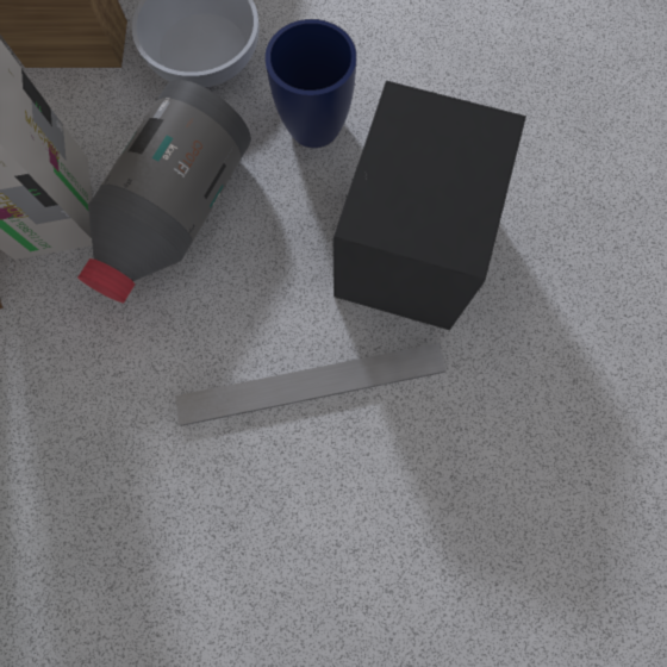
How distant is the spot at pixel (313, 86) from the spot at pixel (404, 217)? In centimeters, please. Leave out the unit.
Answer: 16.7
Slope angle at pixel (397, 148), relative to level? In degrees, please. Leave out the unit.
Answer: 0
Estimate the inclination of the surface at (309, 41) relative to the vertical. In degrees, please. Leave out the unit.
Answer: 2
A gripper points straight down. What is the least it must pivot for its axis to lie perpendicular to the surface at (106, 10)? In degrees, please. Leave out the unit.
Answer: 90
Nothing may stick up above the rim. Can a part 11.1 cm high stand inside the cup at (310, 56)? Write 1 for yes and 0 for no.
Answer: 0
